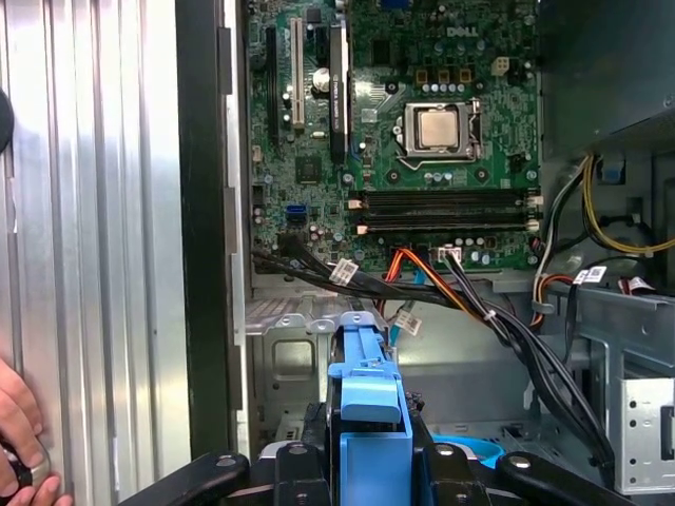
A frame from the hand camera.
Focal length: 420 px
1. I want to know how far pixel column 553, row 181 is from the camera.
Looks like 0.367 m.
2. Distance of pixel column 364, row 91 from the lens?
0.351 m from the camera.
3. So how far away from us is pixel column 33, row 154 in this picture?
0.360 m, roughly.
4. Would you say pixel column 628, row 357 is behind pixel column 401, row 343, depth-wise, from the camera's view? Answer yes or no.
no
5. is pixel column 504, row 467 closer than 0.04 m to the camera
Answer yes or no.
no
6. What's the distance to pixel column 392, row 319 from the camera position?
That's 0.316 m.
7. How much distance lies between pixel column 553, row 181 and pixel column 33, row 154, point to point?
Roughly 0.457 m in a straight line.
